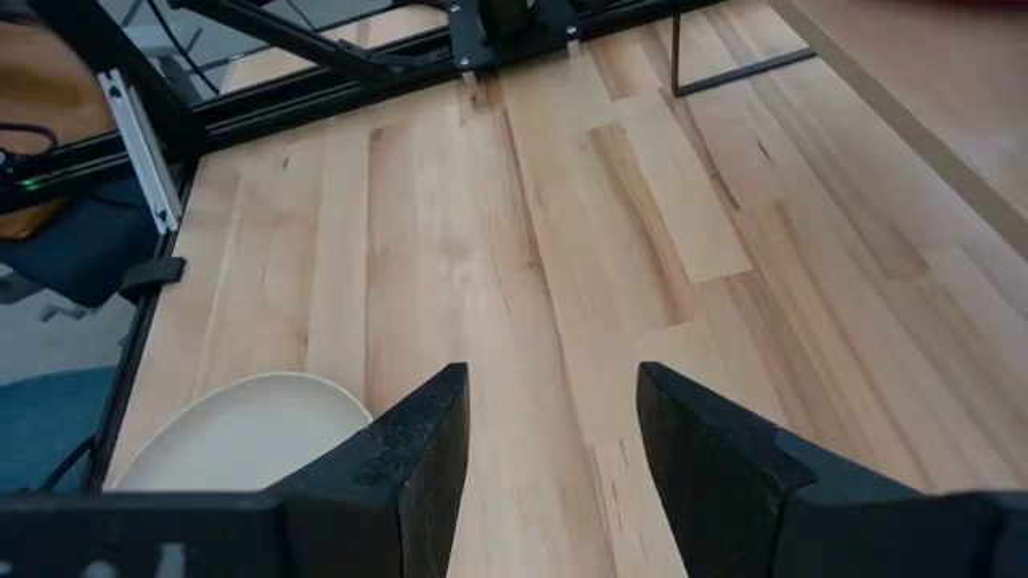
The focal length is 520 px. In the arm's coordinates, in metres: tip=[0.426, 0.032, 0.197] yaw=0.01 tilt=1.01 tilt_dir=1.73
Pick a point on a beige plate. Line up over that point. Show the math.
Beige plate: pixel (241, 434)
Spot straight below the gripper: (621, 557)
Error right in the picture ≈ -0.247 m
Error up in the picture ≈ 0.083 m
Picture right, in the arm's axes = (cos(yaw), sin(yaw)) = (cos(0.01), sin(0.01)) = (1.000, 0.010)
Picture up, in the arm's axes = (-sin(yaw), cos(yaw)) = (-0.010, 1.000)
Move = error right * picture right + error up * picture up = -0.247 * (1.000, 0.010) + 0.083 * (-0.010, 1.000) = (-0.248, 0.081) m
Target = tip + move = (0.426, 0.032) + (-0.248, 0.081) = (0.178, 0.113) m
Length of the move = sqrt((-0.248)^2 + 0.081^2) = 0.261 m
Lined up to begin with (within 0.02 m)? 0.261 >= 0.02, so no
